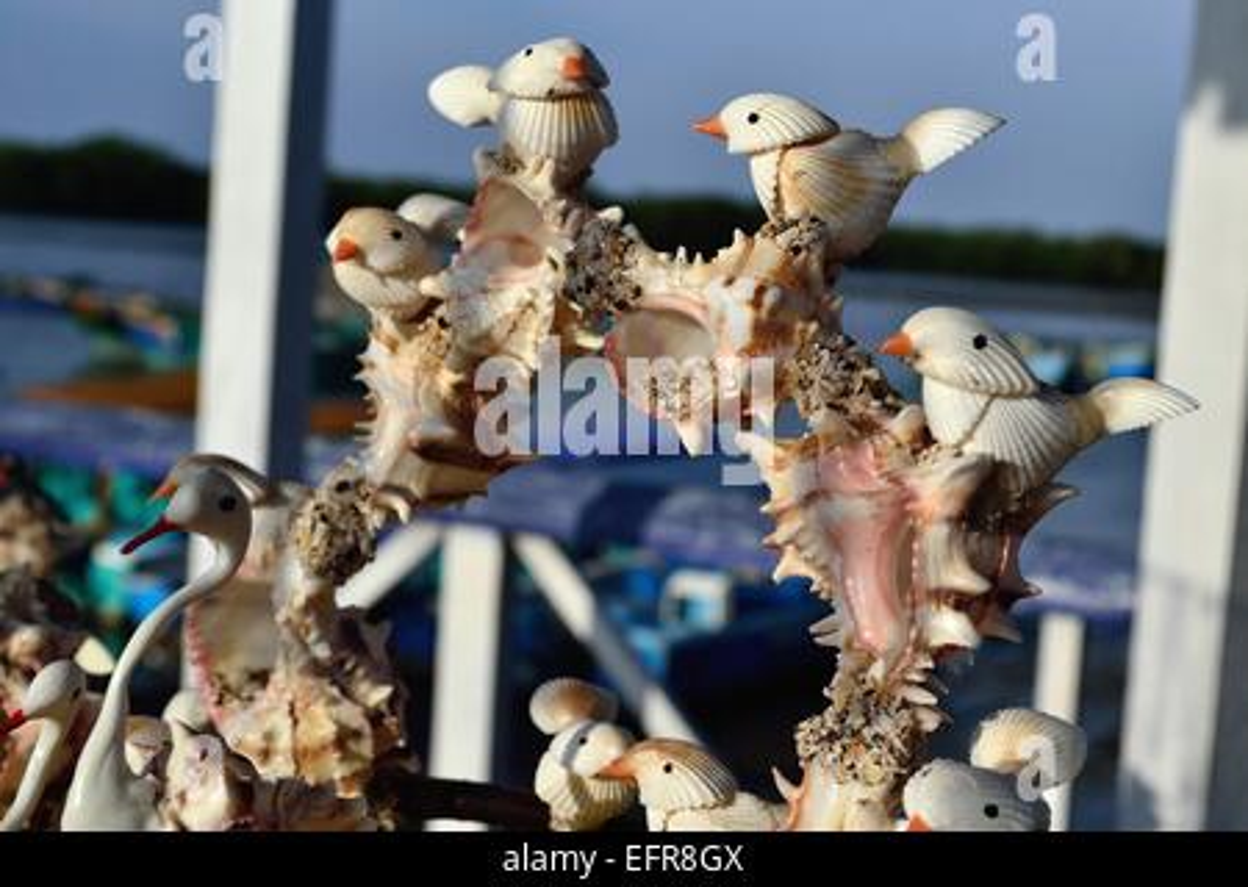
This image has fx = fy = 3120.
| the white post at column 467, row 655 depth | 465.0 centimeters. |
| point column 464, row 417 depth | 280.2 centimeters. |
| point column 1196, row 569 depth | 409.1 centimeters. |
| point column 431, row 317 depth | 281.4 centimeters. |
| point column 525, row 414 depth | 275.8 centimeters. |
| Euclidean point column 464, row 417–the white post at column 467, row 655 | 188.2 centimeters. |
